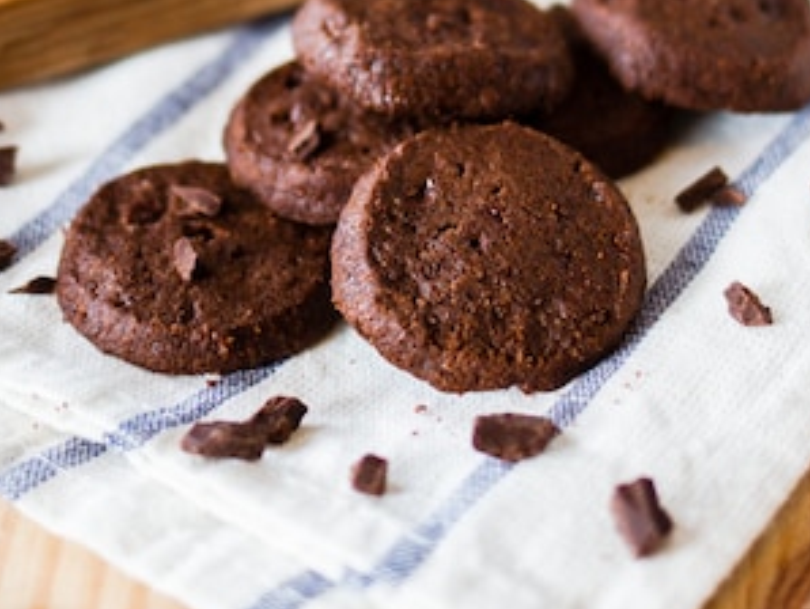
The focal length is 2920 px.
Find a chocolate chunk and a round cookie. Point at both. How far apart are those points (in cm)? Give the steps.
Chocolate chunk: at (245, 430), depth: about 50.1 cm
Round cookie: at (487, 259), depth: about 51.2 cm
Offset across the image: about 5.0 cm
Depth offset = 51.2 - 50.1 = 1.1 cm
Total distance = sqrt(offset across the image^2 + depth offset^2) = sqrt(5.0^2 + 1.1^2) = 5.1 cm
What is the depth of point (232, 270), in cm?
52.2
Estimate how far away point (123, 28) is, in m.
0.585
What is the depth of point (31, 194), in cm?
55.0
